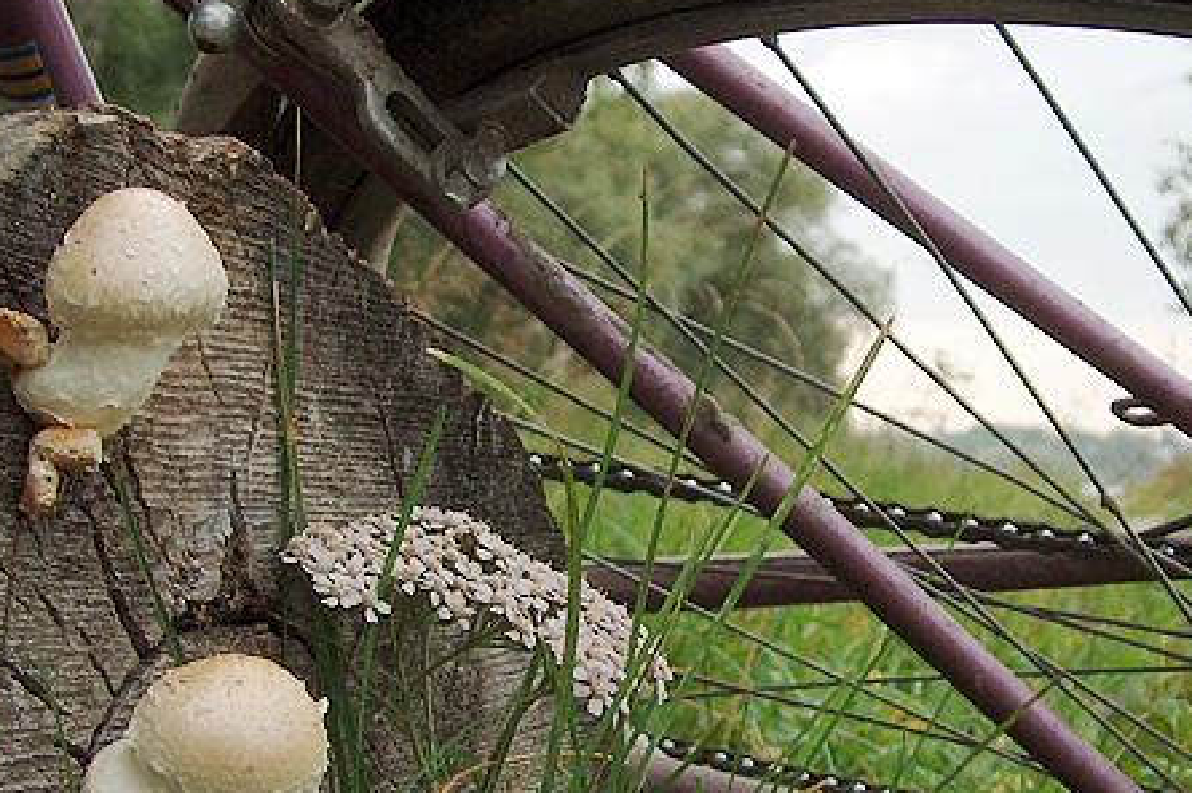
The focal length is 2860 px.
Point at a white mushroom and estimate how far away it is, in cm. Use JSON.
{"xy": [105, 328], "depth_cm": 64.1}
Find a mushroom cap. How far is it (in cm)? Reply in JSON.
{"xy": [234, 735], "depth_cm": 62.6}
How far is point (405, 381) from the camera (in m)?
0.758
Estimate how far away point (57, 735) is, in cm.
65.3
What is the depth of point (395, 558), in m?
0.683
